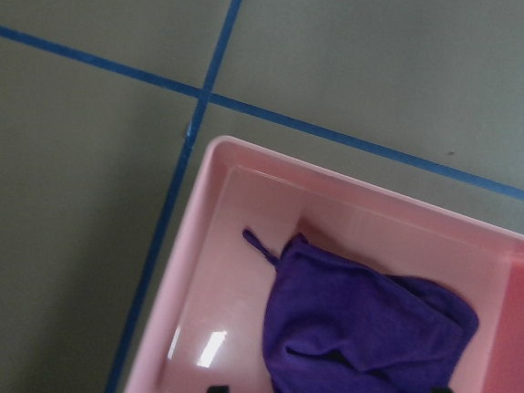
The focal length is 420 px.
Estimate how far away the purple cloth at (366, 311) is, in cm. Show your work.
Actual size ≈ 20.4 cm
Opposite edges: (266, 311), (473, 311)
Size in pixels = 473 − 266 = 207 px
Depth = focal length × actual size / size in pixels = 420 × 20.4 / 207 = 41.4 cm
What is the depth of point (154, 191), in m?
0.42
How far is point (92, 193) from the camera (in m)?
0.41
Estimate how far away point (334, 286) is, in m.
0.40
